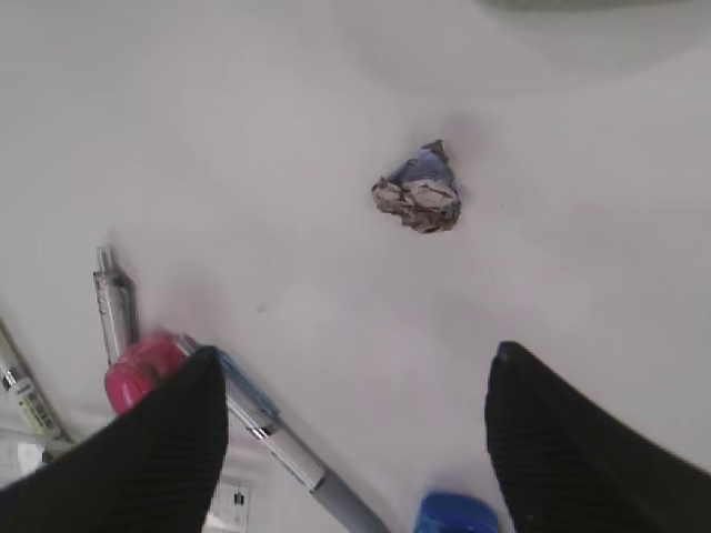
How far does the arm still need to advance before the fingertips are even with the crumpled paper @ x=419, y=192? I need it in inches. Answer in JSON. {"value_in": 4.1}
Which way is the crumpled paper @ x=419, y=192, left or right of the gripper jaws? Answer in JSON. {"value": "right"}
